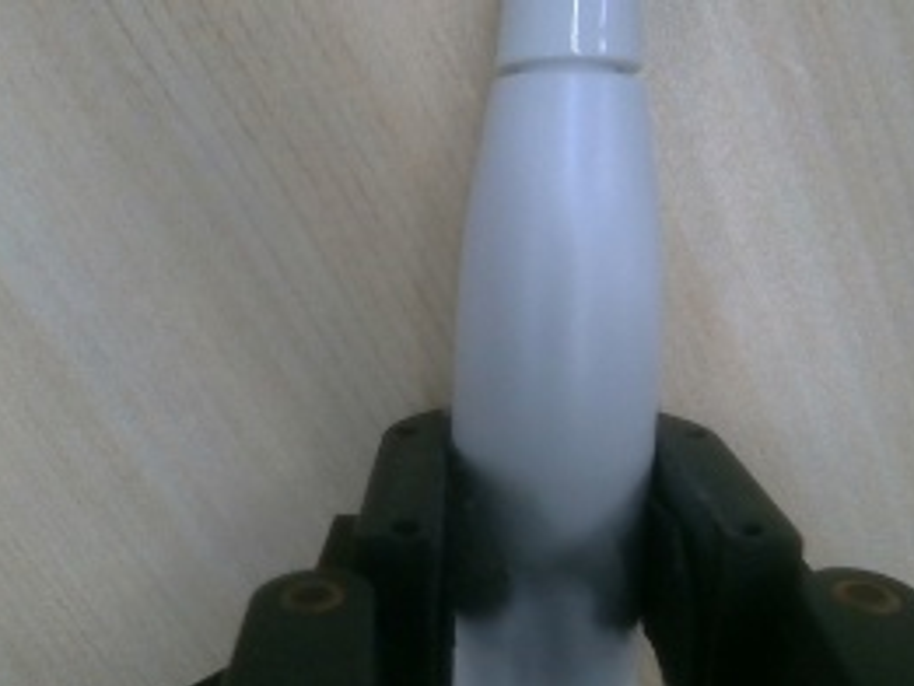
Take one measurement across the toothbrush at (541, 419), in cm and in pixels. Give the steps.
Actual span ≈ 2.1 cm
Opposite edges: (452, 416), (652, 424)
Apparent span = √((652 − 452)² + (424 − 416)²) = 200 px
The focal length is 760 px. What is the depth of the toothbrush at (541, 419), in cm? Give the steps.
Depth = focal length × actual span / apparent span = 760 × 2.1 / 200 = 8.0 cm
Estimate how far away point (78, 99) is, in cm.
9.9
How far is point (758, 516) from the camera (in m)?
0.072
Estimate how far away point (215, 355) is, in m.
0.109
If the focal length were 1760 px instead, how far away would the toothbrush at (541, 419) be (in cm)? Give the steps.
Depth = focal length × actual span / apparent span = 1760 × 2.1 / 200 = 18.5 cm
